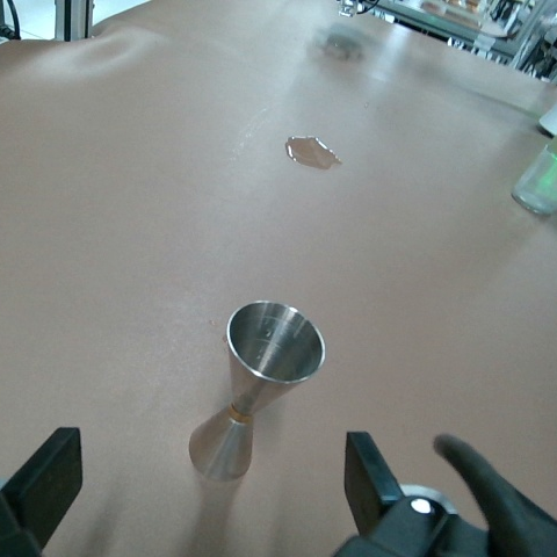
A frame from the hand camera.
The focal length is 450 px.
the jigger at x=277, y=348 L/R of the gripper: Right.
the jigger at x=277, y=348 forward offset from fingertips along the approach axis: 2.6 inches.
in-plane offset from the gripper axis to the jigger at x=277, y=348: 1.1 inches right and 0.9 inches up.
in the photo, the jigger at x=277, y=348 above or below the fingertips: Above.
